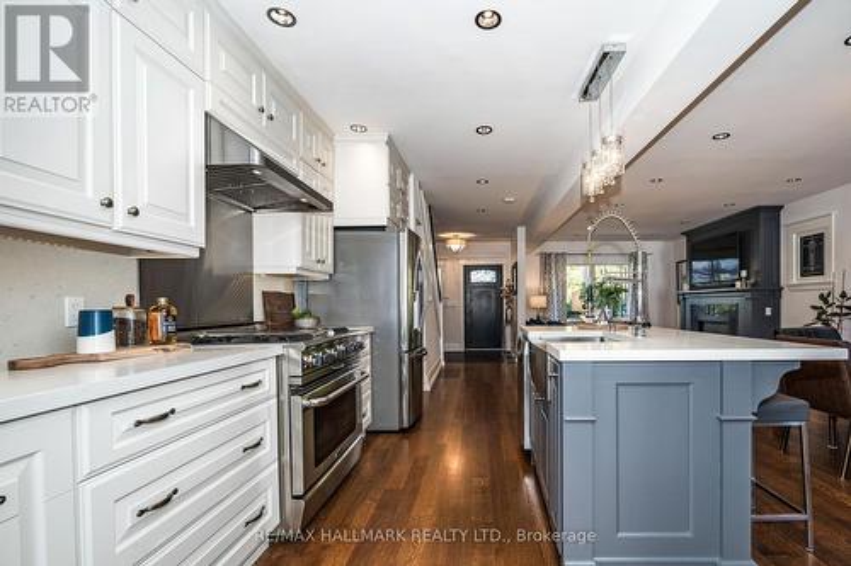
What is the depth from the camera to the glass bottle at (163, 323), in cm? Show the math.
Edge pixels: (161, 296), (161, 344)
Physical size parallel to the image plane ~ 20.8 cm
Size in pixels = 344 - 296 = 48 px
Focal length ~ 460 px
Distance = focal length * physical size / size in pixels = 460 * 20.8 / 48 = 199.3 cm
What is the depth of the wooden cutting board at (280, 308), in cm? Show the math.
Edge pixels: (278, 291), (278, 330)
Physical size parallel to the image plane ~ 28.1 cm
Size in pixels = 330 - 291 = 39 px
Distance = focal length * physical size / size in pixels = 460 * 28.1 / 39 = 331.4 cm
